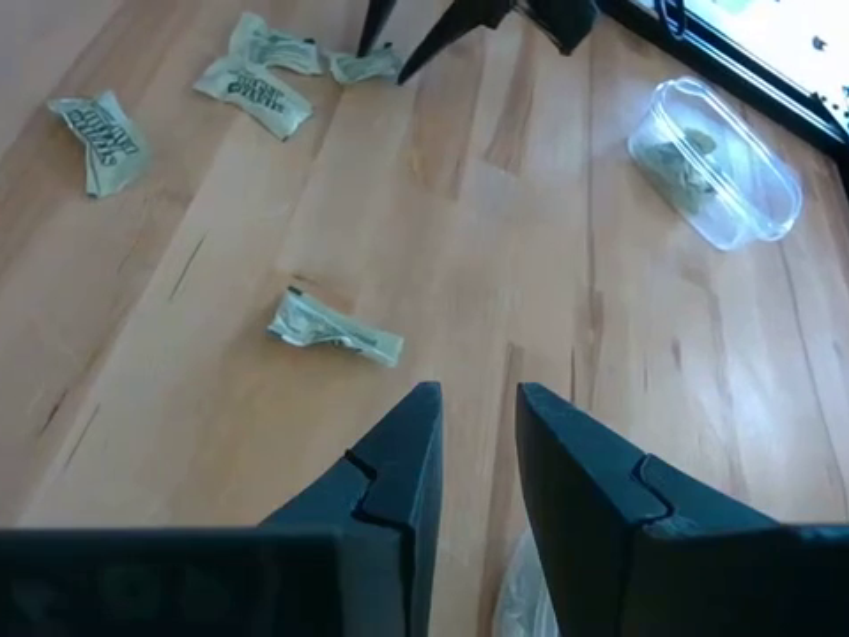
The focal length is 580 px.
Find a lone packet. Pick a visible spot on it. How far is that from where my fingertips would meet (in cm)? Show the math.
Where the fingertips would meet: at (493, 414), depth ≈ 10.9 cm
Lone packet: at (333, 331), depth ≈ 26.9 cm
Forward = object depth − fingertip depth = 26.9 − 10.9 = 16.0 cm
Right of the fingertips ≈ -5.9 cm
Down from the fingertips ≈ -1.1 cm
Straight-line distance = √(forward² + right² + down²) = √(16.0² + (-5.9)² + (-1.1)²) = 17.1 cm
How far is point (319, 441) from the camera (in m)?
0.249
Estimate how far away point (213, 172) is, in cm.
28.6
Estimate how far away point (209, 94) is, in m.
0.305
